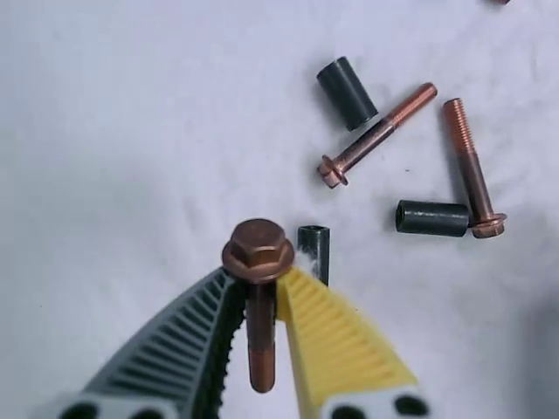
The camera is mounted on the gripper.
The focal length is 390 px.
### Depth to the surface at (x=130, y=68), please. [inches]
8.6in.

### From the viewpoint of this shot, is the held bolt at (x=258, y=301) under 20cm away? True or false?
True.

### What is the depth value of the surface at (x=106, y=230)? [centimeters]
23.6cm.

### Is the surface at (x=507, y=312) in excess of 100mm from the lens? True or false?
True.

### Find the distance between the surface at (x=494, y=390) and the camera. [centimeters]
23.3cm.

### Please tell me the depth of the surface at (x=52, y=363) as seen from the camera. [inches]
9.9in.

